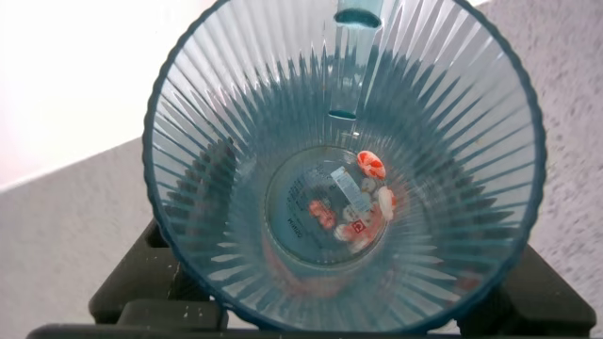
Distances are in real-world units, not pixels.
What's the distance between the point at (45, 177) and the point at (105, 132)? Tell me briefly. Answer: Somewhere around 215 mm.
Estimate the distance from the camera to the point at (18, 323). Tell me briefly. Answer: Its depth is about 470 mm.
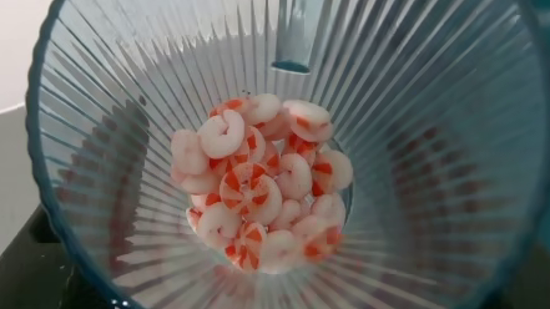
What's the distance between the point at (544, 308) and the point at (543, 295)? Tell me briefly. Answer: Somewhere around 2 mm.
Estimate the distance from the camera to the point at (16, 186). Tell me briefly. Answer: Its depth is about 644 mm.
